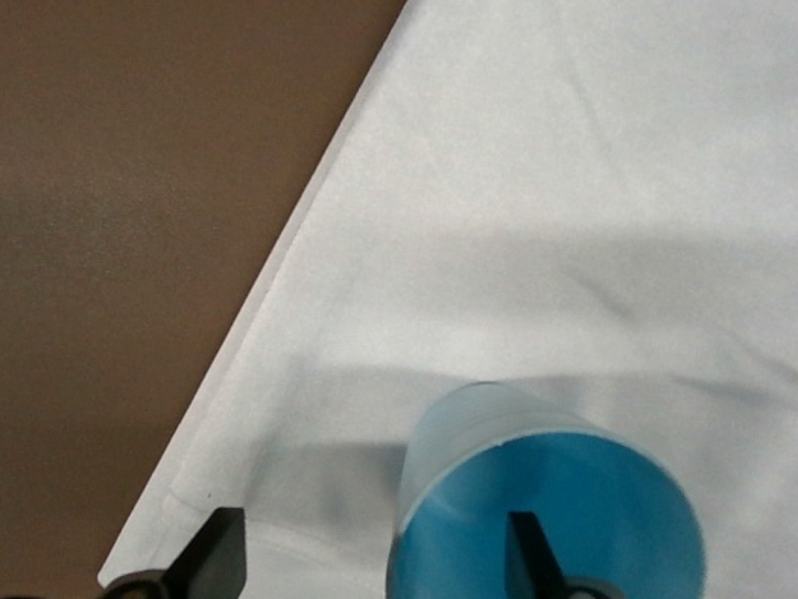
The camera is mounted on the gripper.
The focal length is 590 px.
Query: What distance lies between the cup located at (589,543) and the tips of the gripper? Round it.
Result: 7 centimetres
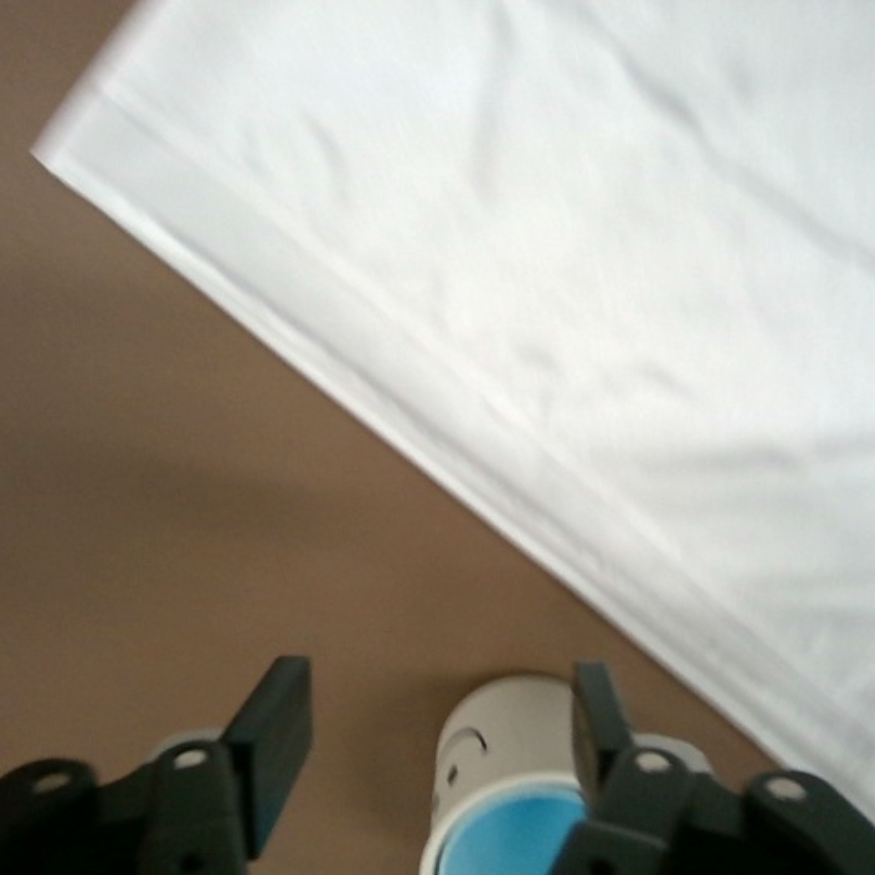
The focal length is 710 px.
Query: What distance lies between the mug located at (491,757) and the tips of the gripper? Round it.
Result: 12 centimetres
